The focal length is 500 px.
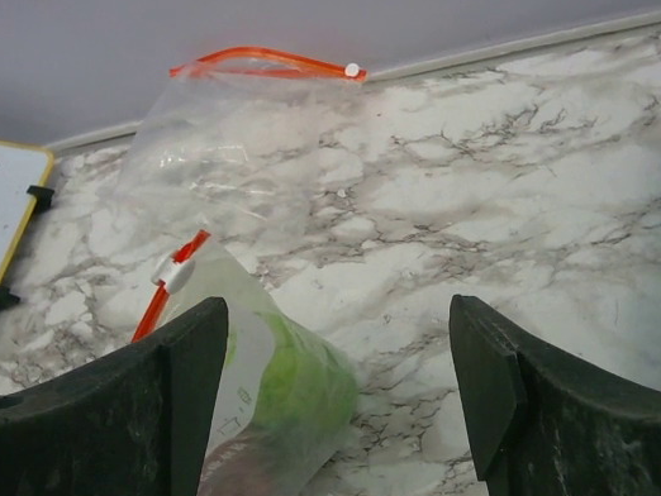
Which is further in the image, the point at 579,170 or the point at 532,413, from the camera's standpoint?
the point at 579,170

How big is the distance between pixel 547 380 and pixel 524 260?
0.34m

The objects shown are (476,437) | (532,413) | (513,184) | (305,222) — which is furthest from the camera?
(305,222)

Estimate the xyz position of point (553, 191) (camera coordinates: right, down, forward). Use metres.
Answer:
(0.195, -0.049, 0.423)

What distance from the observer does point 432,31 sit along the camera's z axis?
54.4 cm

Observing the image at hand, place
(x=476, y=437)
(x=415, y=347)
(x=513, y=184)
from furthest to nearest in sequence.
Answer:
1. (x=513, y=184)
2. (x=415, y=347)
3. (x=476, y=437)

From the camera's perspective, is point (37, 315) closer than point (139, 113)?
Yes

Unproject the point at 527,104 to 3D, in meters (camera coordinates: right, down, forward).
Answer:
(0.196, -0.143, 0.482)

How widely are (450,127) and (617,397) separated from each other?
46.6 cm

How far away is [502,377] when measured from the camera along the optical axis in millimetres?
96

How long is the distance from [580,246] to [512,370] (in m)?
0.34

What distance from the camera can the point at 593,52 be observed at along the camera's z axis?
48.5cm

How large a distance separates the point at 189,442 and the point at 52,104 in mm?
746

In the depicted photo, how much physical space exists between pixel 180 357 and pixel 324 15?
0.52 meters

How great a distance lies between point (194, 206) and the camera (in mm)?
587

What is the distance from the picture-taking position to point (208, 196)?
1.924ft

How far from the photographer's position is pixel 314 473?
0.37 meters

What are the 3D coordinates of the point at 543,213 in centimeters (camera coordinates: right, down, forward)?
(18.3, -3.0, 41.7)

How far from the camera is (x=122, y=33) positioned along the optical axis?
59.3 cm

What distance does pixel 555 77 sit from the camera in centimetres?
48.6

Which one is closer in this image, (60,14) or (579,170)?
(579,170)

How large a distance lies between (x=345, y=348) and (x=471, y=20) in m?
0.38

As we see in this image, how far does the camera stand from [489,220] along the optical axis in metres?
0.43
